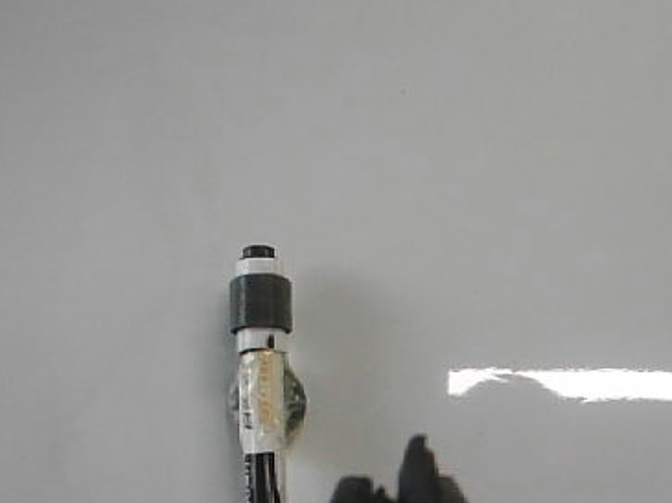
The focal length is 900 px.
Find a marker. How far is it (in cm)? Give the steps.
Pixel: (258, 292)
Opposite edges: (237, 420), (290, 416)
Size in pixels = sqrt((290 - 237)^2 + (420 - 416)^2) = 53 px
Physical size ≈ 2.1 cm
Distance = focal length * physical size / size in pixels = 900 * 2.1 / 53 = 35.7 cm
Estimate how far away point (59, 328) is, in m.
0.377
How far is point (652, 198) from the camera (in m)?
0.387
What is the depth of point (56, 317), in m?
0.379
